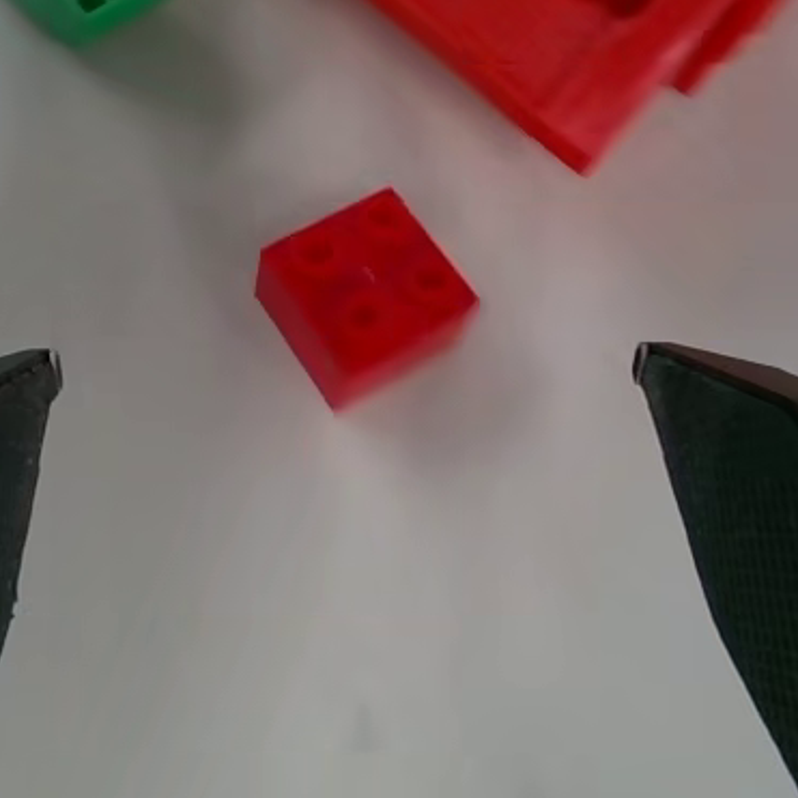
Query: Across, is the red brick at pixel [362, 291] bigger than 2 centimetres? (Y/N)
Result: Y
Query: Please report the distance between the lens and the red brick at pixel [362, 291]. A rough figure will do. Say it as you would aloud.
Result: seventeen centimetres
